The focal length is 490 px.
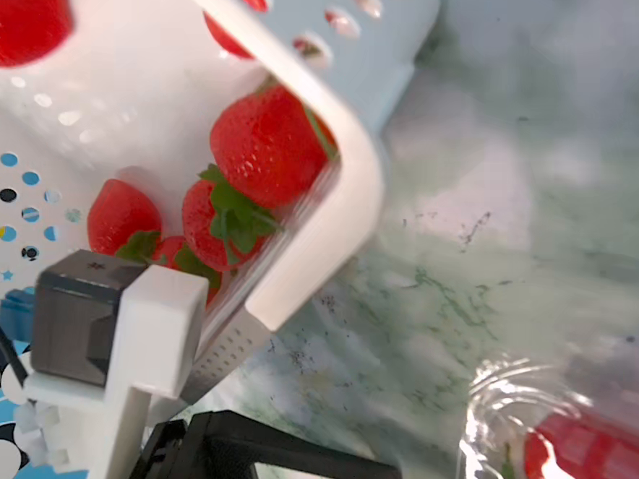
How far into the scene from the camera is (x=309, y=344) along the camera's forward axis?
0.207m

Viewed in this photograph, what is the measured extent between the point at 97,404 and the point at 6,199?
177 millimetres

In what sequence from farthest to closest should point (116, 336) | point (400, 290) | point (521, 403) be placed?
1. point (400, 290)
2. point (521, 403)
3. point (116, 336)

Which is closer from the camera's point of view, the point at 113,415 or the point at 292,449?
the point at 113,415

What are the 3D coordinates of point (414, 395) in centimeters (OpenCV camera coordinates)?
(3.2, 5.2, 17.2)

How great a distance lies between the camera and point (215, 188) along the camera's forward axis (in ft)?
0.590

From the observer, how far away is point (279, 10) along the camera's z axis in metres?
0.096

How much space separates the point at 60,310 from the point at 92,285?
0.011 m

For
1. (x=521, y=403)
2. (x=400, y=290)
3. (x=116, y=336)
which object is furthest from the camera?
(x=400, y=290)

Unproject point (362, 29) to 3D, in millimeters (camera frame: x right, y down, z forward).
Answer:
(8, -42, 113)

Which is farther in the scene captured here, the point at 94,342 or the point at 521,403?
the point at 521,403

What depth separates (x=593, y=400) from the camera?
13.1 centimetres

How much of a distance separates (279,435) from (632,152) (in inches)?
5.63

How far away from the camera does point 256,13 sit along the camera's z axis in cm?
9.0

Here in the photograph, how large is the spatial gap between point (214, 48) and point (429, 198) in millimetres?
103

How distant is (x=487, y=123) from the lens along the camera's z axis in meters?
0.139

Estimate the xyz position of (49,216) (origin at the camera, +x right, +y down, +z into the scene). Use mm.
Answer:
(-150, -12, 253)

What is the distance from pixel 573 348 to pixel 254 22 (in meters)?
0.108

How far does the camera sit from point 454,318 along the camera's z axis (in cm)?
15.6

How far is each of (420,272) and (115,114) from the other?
168mm

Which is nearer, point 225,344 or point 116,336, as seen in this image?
point 116,336

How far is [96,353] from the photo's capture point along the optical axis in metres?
0.124

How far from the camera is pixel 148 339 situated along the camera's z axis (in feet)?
0.401
